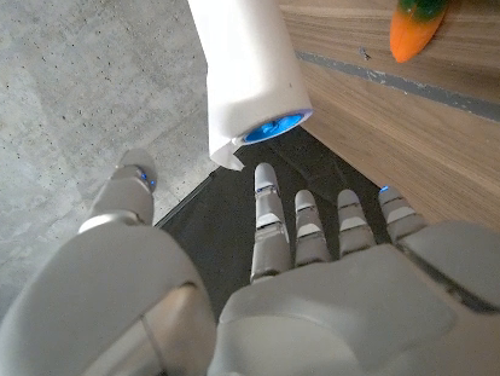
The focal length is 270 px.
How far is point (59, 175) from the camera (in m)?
0.852
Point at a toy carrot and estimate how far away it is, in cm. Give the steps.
Pixel: (416, 16)
Edges: (399, 3), (441, 22)
Size in pixels = sqrt((441 - 399)**2 + (22 - 3)**2) = 46 px
Real size ~ 3.6 cm
Depth = focal length * real size / size in pixels = 270 * 3.6 / 46 = 21.1 cm
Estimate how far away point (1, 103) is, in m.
0.745
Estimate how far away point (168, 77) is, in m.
0.853
